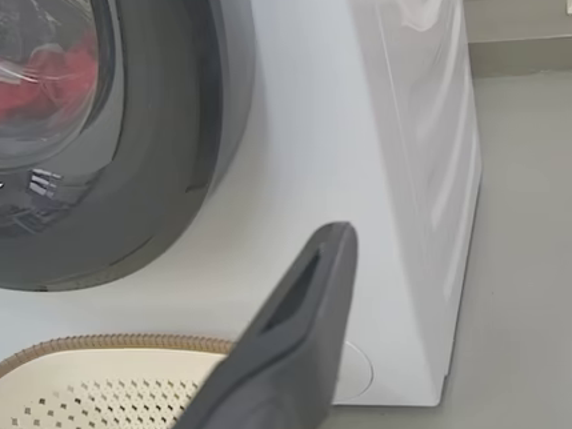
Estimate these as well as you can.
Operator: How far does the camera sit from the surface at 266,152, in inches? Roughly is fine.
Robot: Its depth is about 19 inches.
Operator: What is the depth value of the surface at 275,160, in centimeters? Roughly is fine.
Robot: 49 centimeters.
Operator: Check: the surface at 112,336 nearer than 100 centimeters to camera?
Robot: yep
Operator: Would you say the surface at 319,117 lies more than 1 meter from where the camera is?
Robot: nope
